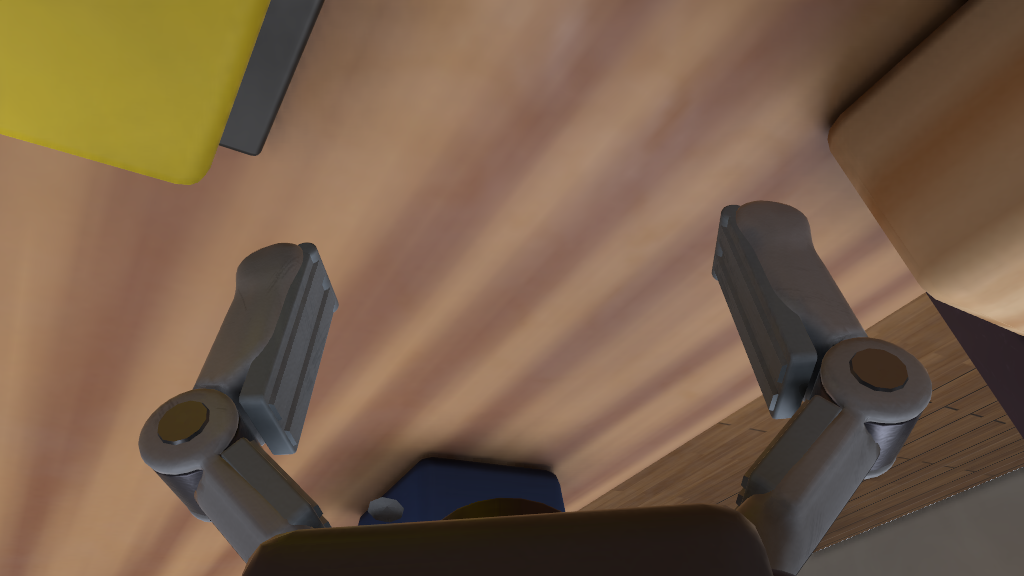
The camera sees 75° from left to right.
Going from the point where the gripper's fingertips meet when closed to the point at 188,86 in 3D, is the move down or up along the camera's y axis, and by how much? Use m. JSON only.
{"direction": "up", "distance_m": 0.020}

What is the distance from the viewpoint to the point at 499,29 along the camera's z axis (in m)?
0.142

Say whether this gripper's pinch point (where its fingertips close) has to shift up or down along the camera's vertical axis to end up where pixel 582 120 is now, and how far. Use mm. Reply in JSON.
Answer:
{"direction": "up", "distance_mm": 35}

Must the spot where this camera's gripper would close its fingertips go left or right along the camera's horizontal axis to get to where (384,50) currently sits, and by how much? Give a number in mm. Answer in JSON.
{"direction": "left", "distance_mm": 28}

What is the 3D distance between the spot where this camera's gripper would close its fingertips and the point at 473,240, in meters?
0.074

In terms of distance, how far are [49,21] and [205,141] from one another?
0.88 inches

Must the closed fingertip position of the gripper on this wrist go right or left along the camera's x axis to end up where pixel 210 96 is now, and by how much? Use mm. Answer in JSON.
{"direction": "left", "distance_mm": 42}

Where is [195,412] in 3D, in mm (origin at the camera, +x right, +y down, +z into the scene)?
(-43, 17, 90)

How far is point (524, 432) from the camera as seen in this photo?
0.298 meters

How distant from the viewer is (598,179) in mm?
181

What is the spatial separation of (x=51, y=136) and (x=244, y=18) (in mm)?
33

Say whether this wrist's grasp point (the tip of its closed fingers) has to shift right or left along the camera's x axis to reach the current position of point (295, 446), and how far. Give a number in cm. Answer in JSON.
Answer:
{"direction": "left", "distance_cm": 3.5}

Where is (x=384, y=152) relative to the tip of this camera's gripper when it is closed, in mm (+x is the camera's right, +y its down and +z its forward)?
(-33, -27, 43)

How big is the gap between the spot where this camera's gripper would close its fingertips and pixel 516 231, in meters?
0.073

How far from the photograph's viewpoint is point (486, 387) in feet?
0.858

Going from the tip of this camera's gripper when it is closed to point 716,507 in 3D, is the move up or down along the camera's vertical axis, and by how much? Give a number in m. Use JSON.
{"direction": "down", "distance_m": 0.019}

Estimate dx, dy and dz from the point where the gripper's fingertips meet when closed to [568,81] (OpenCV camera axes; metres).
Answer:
(0.012, -0.042, 0.035)

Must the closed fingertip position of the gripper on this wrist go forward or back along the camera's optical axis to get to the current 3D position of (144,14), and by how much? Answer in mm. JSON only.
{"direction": "back", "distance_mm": 41}

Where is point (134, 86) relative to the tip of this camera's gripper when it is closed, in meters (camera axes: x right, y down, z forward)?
(-0.050, -0.020, -0.034)
